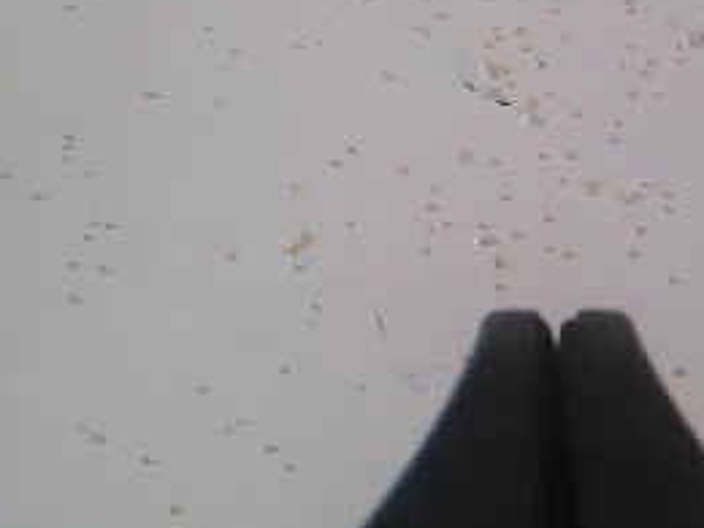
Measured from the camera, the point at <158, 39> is 14.1 inches away.
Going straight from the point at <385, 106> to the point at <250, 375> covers 3.1 inches.
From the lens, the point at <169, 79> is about 13.7 inches away.
